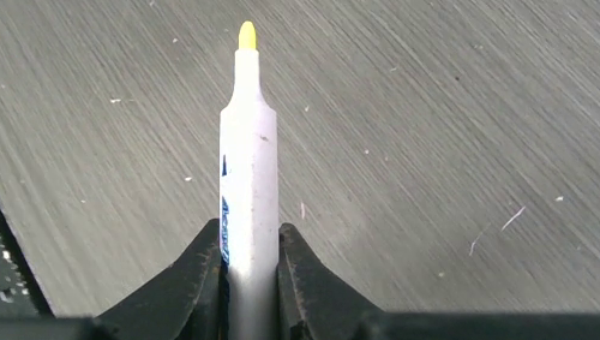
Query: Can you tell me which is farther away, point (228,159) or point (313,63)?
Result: Seen from the camera, of point (228,159) and point (313,63) the further one is point (313,63).
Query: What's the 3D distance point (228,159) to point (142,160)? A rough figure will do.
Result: The distance from point (228,159) to point (142,160) is 24cm.
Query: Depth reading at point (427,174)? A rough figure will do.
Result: In this image, the depth of point (427,174) is roughly 30cm.
